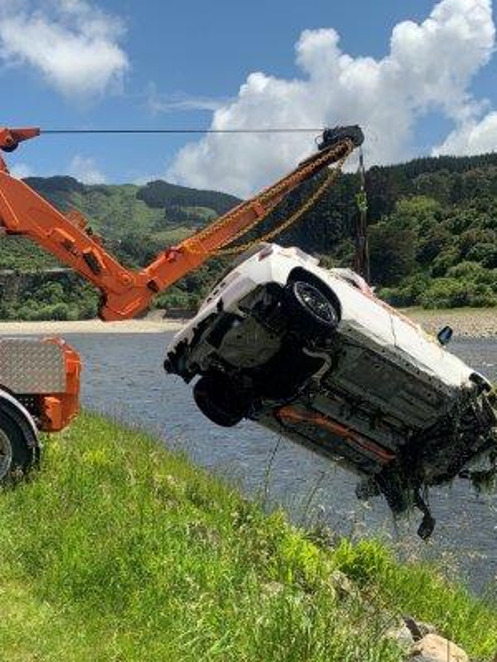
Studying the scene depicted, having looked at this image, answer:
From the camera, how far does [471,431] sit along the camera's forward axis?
8642 millimetres

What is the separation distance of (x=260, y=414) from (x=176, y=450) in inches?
255

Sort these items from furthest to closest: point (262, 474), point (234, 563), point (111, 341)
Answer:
point (111, 341)
point (262, 474)
point (234, 563)

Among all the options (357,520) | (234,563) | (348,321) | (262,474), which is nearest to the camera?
(234,563)

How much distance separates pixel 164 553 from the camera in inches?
250

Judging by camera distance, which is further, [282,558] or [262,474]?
[262,474]

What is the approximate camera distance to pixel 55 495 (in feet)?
26.7

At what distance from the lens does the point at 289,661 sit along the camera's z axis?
4459mm

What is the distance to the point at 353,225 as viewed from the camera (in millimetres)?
12086

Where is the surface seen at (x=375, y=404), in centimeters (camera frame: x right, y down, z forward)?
(129, 75, 864)

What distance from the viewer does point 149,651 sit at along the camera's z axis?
4.96m

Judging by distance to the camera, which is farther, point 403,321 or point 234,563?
point 403,321

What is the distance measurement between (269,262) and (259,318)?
1.77ft

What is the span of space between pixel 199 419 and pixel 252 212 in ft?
37.4

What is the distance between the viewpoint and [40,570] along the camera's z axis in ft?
20.5

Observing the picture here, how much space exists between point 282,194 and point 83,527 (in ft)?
20.0

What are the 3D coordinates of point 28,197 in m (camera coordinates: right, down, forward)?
(-2.53, -1.51, 10.25)

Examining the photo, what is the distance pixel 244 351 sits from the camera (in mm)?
8548

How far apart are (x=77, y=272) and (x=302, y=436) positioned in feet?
11.8

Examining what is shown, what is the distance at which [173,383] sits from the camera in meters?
32.8

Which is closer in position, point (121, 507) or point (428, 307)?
point (121, 507)

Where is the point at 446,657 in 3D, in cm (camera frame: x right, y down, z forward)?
(116, 190, 477)

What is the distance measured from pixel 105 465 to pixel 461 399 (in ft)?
13.6
